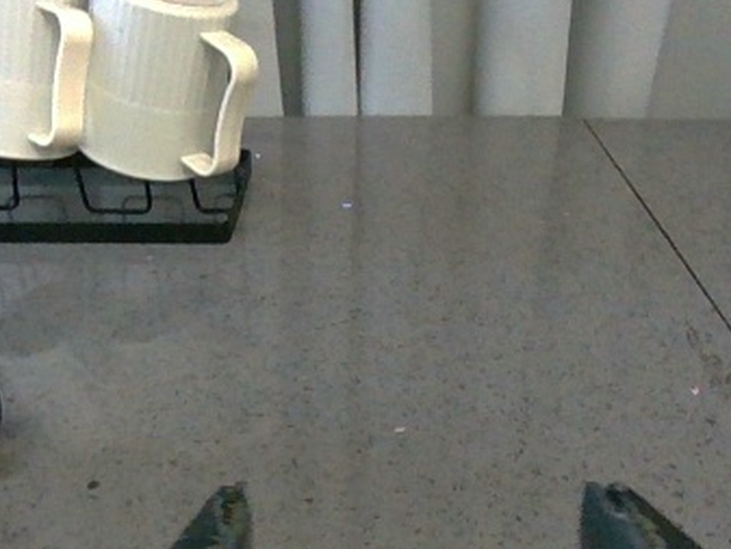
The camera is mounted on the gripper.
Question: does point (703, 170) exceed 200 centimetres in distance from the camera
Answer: no

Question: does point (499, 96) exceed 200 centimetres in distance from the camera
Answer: no

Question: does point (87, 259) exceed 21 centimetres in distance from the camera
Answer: yes

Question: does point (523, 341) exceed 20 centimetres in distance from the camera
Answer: yes

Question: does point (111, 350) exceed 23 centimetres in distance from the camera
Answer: yes

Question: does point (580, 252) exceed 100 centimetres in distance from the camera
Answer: no

